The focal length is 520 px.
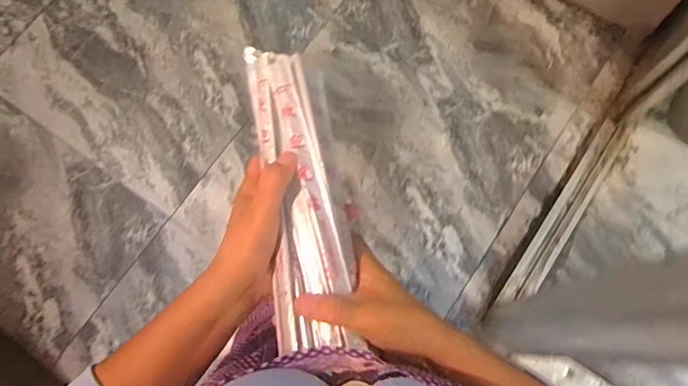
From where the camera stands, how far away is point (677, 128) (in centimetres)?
162.5

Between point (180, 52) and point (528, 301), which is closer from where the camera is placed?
point (528, 301)

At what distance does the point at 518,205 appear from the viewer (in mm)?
1533

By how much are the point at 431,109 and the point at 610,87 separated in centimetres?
53.8

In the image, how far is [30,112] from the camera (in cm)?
166.4

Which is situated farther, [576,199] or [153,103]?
[153,103]

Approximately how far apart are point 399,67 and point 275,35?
0.415m

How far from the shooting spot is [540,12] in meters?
1.691

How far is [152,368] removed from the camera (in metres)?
0.408

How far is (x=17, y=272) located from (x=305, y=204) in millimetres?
1448

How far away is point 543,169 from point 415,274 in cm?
49.8

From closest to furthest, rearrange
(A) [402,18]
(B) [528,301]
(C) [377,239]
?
1. (B) [528,301]
2. (C) [377,239]
3. (A) [402,18]

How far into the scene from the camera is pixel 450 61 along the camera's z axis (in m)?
1.657

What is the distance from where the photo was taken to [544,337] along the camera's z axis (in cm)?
132.9

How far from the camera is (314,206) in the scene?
423 mm

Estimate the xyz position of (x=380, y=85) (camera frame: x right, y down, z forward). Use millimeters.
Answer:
(113, -334, 1617)

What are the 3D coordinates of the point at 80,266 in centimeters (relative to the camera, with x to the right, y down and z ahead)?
(-77.8, 21.8, 154.6)

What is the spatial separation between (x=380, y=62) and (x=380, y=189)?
0.410 meters

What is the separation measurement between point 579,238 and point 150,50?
1459mm

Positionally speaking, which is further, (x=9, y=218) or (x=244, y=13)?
(x=244, y=13)

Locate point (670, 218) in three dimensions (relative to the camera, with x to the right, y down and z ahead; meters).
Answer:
(0.940, 0.074, 1.506)

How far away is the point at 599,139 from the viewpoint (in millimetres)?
1547

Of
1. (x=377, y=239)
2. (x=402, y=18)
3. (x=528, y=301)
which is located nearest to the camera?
(x=528, y=301)
